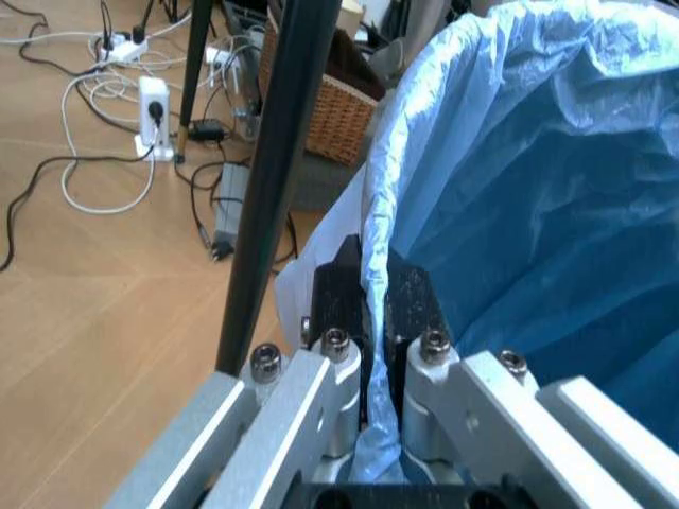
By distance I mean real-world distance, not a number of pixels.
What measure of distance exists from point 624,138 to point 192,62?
0.948 metres

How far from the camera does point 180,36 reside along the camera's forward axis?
5.265 ft

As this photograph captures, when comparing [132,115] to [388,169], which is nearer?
[388,169]

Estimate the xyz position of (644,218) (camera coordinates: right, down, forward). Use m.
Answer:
(0.152, -0.014, 0.171)

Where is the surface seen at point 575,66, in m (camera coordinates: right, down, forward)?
(0.098, -0.059, 0.141)

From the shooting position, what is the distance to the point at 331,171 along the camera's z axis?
3.524ft

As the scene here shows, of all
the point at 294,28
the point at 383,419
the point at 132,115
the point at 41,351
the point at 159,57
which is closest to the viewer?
the point at 383,419

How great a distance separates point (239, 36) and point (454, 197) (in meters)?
1.552

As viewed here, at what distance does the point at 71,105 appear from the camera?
1018mm

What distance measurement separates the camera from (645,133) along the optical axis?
152 millimetres

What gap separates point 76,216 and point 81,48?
0.765 m

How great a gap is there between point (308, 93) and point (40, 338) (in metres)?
0.612

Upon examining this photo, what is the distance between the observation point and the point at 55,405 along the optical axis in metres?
0.543

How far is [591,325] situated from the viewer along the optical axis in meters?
0.201

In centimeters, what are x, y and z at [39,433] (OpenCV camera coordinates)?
(-45.5, 20.2, 51.5)

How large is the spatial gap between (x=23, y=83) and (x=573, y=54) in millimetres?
1388

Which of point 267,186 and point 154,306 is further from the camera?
point 154,306

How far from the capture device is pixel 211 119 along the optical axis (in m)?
1.223

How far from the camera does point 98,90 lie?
3.654 ft

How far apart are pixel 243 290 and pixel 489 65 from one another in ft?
1.018

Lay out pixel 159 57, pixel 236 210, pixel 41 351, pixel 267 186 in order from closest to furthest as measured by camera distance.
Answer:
pixel 267 186 → pixel 41 351 → pixel 236 210 → pixel 159 57

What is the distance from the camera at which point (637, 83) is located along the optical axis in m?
0.143

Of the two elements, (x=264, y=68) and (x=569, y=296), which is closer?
(x=569, y=296)
